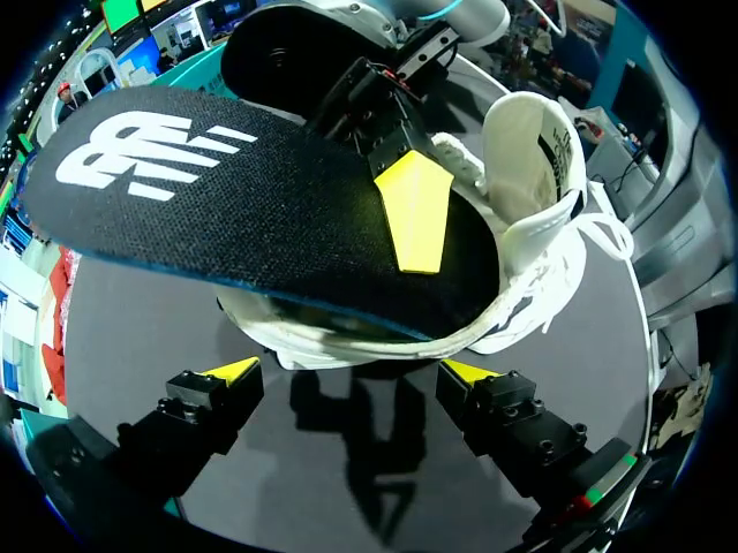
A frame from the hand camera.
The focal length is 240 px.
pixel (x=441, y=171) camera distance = 77mm
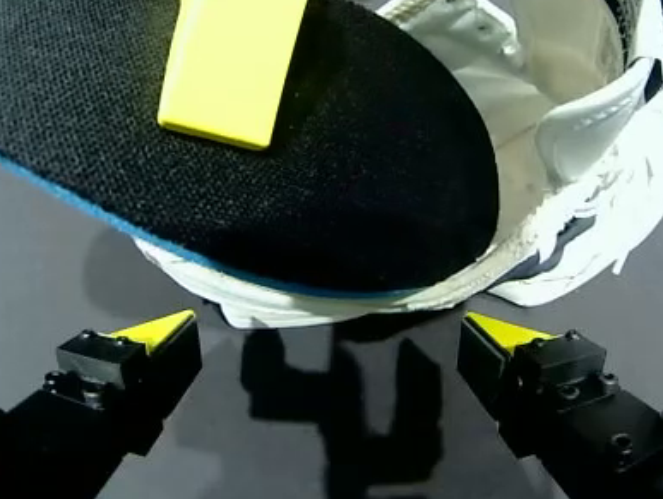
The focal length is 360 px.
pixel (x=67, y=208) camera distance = 215mm
